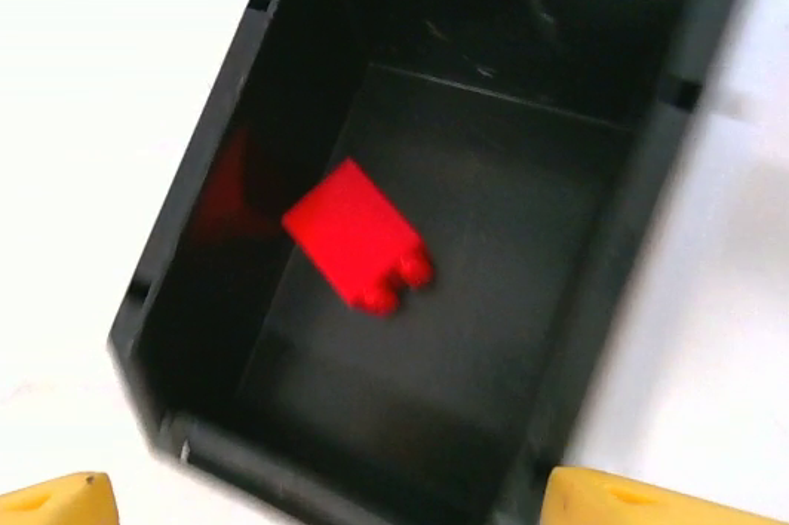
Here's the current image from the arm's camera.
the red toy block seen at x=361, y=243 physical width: 1.3in.
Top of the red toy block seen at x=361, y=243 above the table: 1.2in.
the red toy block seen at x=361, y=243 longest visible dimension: 1.8in.
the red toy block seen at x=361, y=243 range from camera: 7.7in.
